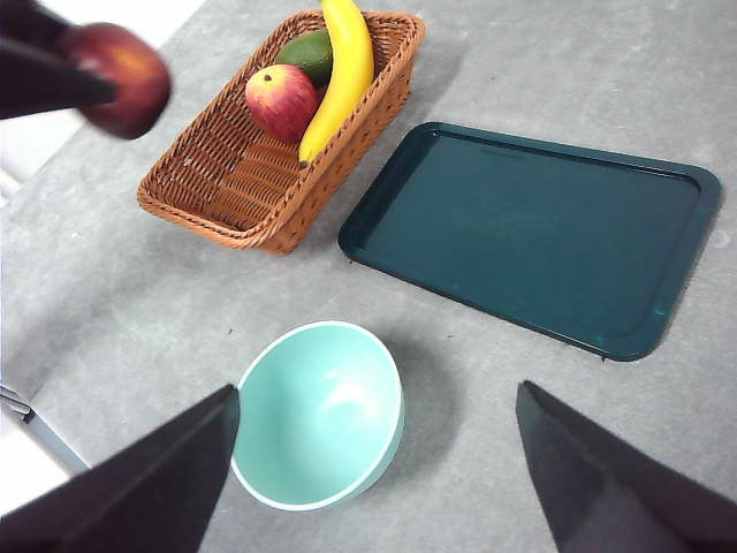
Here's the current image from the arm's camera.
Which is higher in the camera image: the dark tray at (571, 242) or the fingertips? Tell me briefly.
In the camera image, the dark tray at (571, 242) appears higher than the fingertips.
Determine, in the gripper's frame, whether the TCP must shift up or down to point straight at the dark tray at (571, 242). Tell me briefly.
It's down in the gripper's frame.
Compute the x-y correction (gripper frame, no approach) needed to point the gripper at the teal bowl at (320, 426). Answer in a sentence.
The gripper should go 4.2 cm to the left and 16.8 cm down.
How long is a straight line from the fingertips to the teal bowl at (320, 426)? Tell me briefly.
27.2 cm away.
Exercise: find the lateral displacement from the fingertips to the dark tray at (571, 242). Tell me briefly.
Around 14.3 cm to the right.
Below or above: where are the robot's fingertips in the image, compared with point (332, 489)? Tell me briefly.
The robot's fingertips appear above point (332, 489) in the image.
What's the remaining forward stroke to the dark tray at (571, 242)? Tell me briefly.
26.4 cm from the fingertips.
